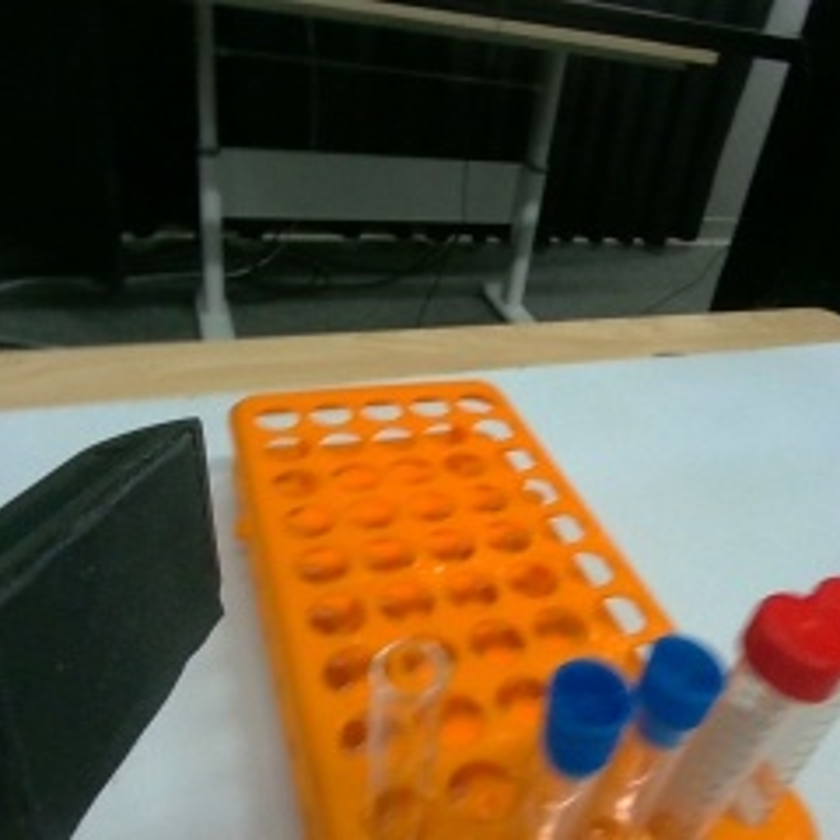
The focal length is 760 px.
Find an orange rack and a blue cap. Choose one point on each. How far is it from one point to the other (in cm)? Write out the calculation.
Orange rack: pixel (418, 530), depth ~ 27.6 cm
Blue cap: pixel (589, 705), depth ~ 14.2 cm
Gap in the image plane ~ 5.1 cm
Depth gap = 27.6 - 14.2 = 13.4 cm
Total distance = sqrt(gap in the image plane**2 + depth gap**2) = sqrt(5.1**2 + 13.4**2) = 14.3 cm
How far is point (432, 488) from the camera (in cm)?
29.7
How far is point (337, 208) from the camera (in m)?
1.75
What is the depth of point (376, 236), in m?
2.30
